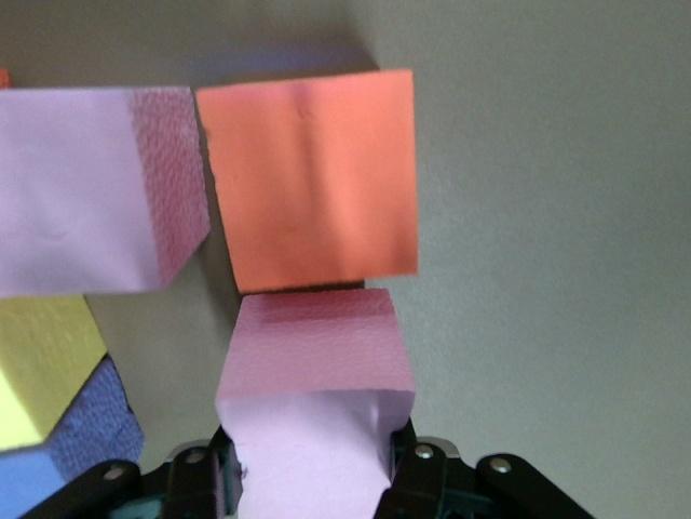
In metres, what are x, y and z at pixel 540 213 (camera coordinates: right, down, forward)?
(0.090, -0.022, 0.196)

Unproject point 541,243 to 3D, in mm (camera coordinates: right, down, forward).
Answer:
(94, -8, 202)

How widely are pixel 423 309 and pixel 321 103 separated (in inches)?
4.99

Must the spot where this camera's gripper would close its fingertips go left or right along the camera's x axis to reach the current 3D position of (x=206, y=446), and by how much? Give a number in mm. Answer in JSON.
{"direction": "left", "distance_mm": 30}

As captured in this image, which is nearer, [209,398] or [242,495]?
[242,495]

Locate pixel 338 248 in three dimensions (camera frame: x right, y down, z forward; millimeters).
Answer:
(-3, -4, 129)

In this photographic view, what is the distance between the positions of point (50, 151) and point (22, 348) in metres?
0.08

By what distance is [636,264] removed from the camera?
20.9 centimetres

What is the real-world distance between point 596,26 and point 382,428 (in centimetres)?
17.5

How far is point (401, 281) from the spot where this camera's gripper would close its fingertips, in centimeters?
7.4

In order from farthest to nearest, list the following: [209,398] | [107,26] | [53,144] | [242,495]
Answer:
1. [209,398]
2. [107,26]
3. [242,495]
4. [53,144]

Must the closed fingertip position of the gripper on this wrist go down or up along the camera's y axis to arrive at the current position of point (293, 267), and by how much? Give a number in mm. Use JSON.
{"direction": "up", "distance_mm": 58}

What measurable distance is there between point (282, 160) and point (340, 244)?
3.0cm

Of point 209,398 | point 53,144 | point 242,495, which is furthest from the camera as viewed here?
point 209,398

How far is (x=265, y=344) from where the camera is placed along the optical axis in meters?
0.13

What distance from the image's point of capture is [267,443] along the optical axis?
12.1cm

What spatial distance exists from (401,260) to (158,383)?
0.516 feet

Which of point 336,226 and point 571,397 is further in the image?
point 571,397

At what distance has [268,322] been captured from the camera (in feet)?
0.46

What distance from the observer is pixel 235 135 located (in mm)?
116

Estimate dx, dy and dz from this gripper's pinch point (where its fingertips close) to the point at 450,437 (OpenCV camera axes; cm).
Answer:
(7.1, 4.4, 8.1)

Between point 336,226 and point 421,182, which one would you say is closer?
point 336,226

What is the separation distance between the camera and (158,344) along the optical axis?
0.21 m

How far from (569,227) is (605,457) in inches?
6.42

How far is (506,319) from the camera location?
21.7cm

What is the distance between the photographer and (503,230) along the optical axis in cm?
19.8

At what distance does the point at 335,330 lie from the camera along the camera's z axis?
0.453 feet
